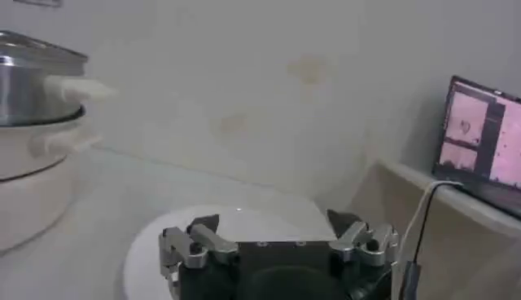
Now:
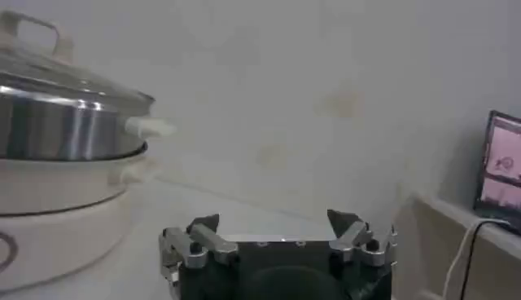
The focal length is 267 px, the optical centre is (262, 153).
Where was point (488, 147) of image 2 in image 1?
[448, 112]
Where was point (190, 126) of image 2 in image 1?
[146, 93]
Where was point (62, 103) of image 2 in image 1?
out of view
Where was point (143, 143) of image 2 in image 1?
[80, 107]
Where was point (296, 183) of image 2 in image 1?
[262, 152]
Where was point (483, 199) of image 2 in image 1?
[441, 162]
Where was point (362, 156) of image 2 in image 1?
[328, 123]
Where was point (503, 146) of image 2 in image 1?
[462, 111]
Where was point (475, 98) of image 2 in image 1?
[438, 63]
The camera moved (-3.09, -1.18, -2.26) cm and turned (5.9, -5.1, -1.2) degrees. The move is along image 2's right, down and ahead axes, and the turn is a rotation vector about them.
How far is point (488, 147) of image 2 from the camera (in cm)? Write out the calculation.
In image 1: (448, 112)
Lens distortion: small
With the camera's turn undone = (448, 112) rotated by (-5.9, 5.1, 1.2) degrees = (484, 142)
Parallax in y = 142 - 147 = -5 px, too small to triangulate
Depth by eye ≈ 64.6 cm
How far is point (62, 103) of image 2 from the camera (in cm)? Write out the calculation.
In image 1: out of view, so can't triangulate
Depth by eye ≈ 24.9 cm
